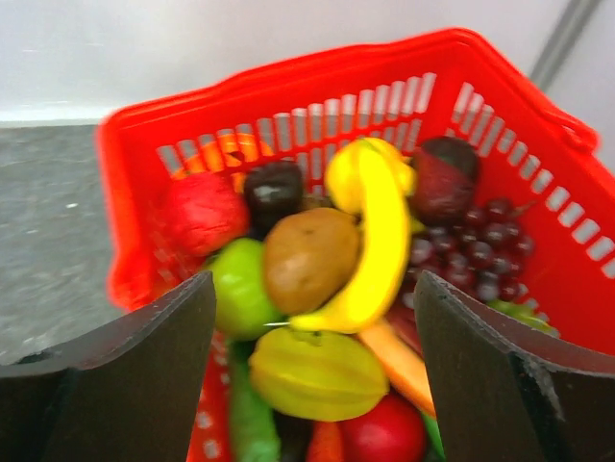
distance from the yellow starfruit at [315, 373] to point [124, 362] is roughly 21.0 cm
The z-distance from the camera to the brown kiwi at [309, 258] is 28.1 cm.
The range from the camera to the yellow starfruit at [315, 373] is 27.4 cm.
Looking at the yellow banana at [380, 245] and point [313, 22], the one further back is point [313, 22].
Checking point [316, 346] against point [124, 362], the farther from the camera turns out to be point [316, 346].
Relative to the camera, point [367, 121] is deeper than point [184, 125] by 7.2 cm.
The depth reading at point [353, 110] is 37.3 cm.
